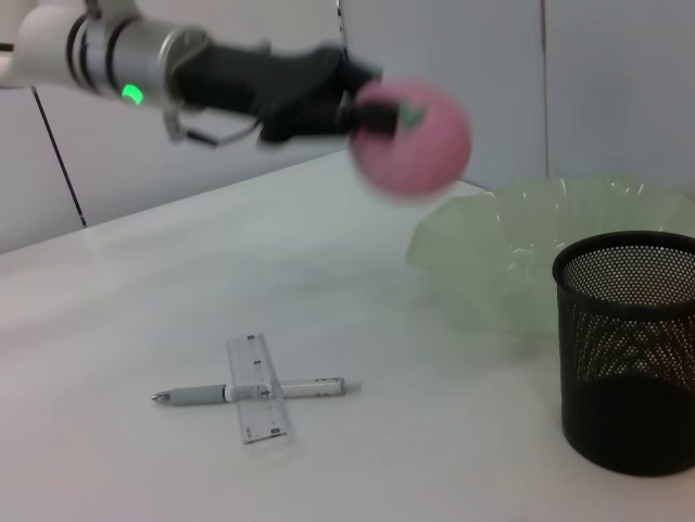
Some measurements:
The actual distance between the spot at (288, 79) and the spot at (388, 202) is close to 36.0 cm.
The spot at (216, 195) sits 89.0 cm from the camera.
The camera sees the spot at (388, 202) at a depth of 76.8 cm.
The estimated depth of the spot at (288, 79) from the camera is 42.0 cm.
